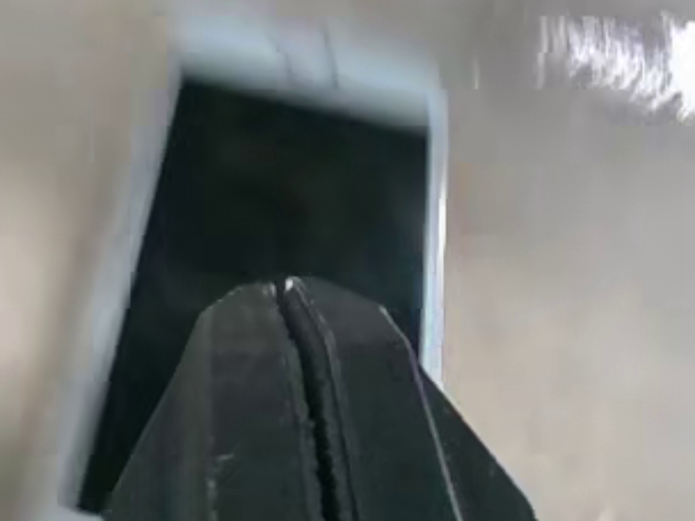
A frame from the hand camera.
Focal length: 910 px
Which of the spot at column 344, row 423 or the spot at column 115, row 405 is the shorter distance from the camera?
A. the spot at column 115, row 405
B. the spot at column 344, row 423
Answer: B.
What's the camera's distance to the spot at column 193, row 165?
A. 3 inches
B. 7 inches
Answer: B.
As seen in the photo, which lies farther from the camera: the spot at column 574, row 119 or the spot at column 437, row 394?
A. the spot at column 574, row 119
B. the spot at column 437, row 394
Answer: A.
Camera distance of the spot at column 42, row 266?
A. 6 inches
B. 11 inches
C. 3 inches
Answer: A.
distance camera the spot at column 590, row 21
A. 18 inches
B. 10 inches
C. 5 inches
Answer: B.
